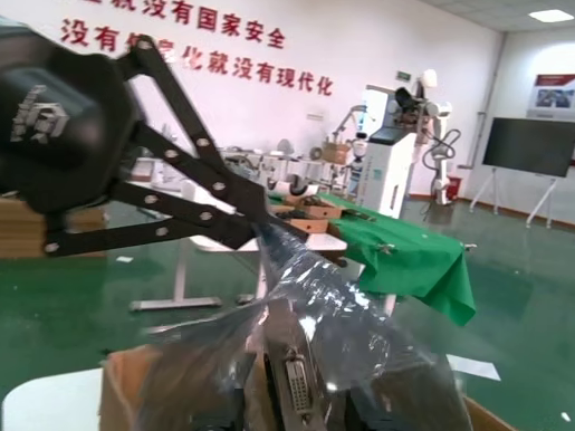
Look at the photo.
(1) Guess how far the spot at (485, 214) is from the lens. Answer in a sentence.
Solution: The camera's distance to the spot at (485, 214) comes out to 7.32m.
(2) Farther one, the spot at (65, 32) or the spot at (536, 54)? Use a full sentence.
Solution: Comparing the spot at (536, 54) and the spot at (65, 32), the more distant object is the spot at (536, 54).
(3) Please estimate how far the spot at (65, 32) lies from the spot at (536, 54). Use a full sentence.
Solution: The spot at (65, 32) and the spot at (536, 54) sit about 6.64m from each other.
(4) What is the depth value of the spot at (130, 6)? Tell me briefly.
Solution: The depth at the spot at (130, 6) is 5.65m.
(5) Need depth of the spot at (539, 307) from the camera. Use a full sentence.
Solution: Along the camera's viewing axis, the spot at (539, 307) is 3.38m out.
(6) Please report the distance between the lens and the spot at (410, 16). Use a full sentence.
Solution: In camera coordinates, the spot at (410, 16) has a depth of 7.20m.
(7) Could you estimate how far the spot at (266, 111) is from the camera? Use a full sentence.
Solution: The spot at (266, 111) has a depth from the camera of 6.70m.
